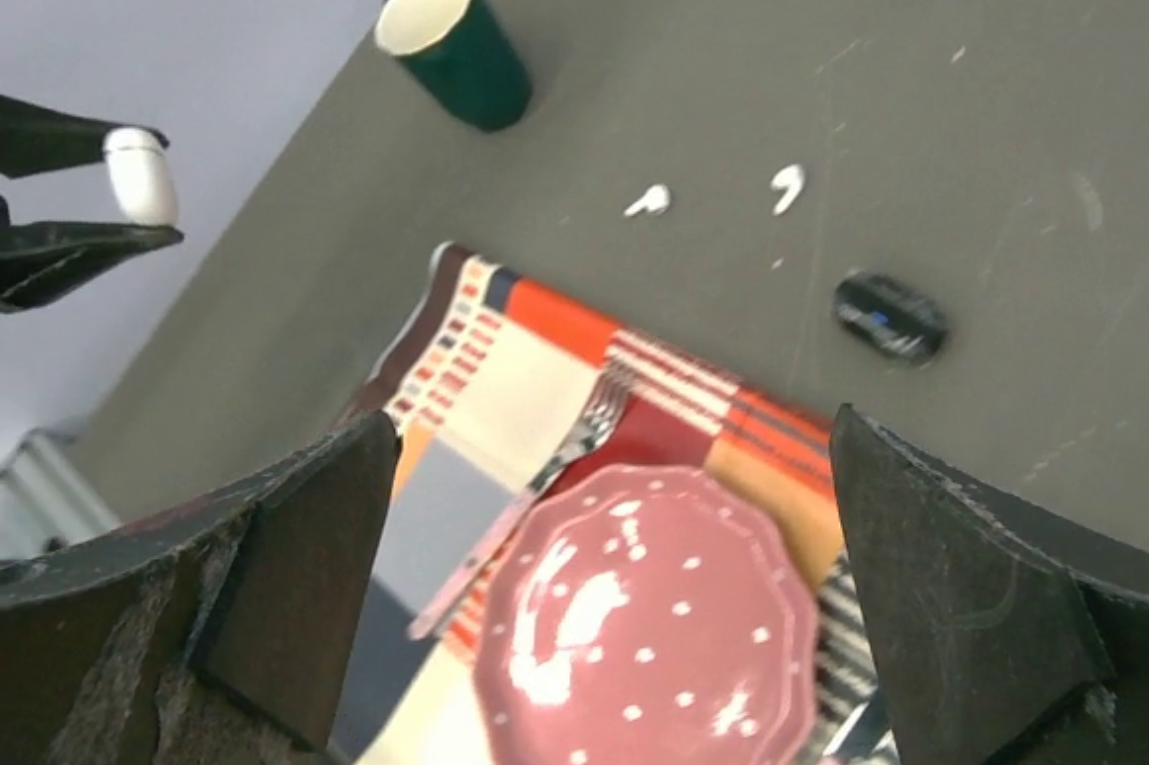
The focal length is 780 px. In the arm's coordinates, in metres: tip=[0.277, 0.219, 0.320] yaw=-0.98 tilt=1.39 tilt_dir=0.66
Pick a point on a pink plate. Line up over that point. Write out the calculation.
Pink plate: at (643, 661)
Spot straight below the gripper: (827, 627)
Gap right in the image ≈ -0.099 m
Gap up in the image ≈ -0.013 m
Image right, in the arm's axes = (cos(yaw), sin(yaw)) = (cos(-0.98), sin(-0.98)) = (0.557, -0.830)
Image up, in the arm's axes = (-sin(yaw), cos(yaw)) = (0.830, 0.557)
Move = gap right × image right + gap up × image up = -0.099 × (0.557, -0.830) + (-0.013) × (0.830, 0.557) = (-0.066, 0.075) m
New position = tip + move = (0.277, 0.219) + (-0.066, 0.075) = (0.211, 0.294) m
Length of the move = √((-0.066)² + 0.075²) = 0.100 m
Already lined up (within 0.02 m)? 0.100 ≥ 0.02, so no
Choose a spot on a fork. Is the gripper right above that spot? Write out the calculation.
Fork: at (600, 418)
Spot straight below the gripper: (827, 627)
Gap right in the image ≈ -0.127 m
Gap up in the image ≈ 0.131 m
Image right, in the arm's axes = (cos(yaw), sin(yaw)) = (cos(-0.98), sin(-0.98)) = (0.557, -0.830)
Image up, in the arm's axes = (-sin(yaw), cos(yaw)) = (0.830, 0.557)
Move = gap right × image right + gap up × image up = -0.127 × (0.557, -0.830) + 0.131 × (0.830, 0.557) = (0.038, 0.178) m
New position = tip + move = (0.277, 0.219) + (0.038, 0.178) = (0.315, 0.397) m
Length of the move = √(0.038² + 0.178²) = 0.182 m
Lined up (within 0.02 m)? 0.182 ≥ 0.02, so no
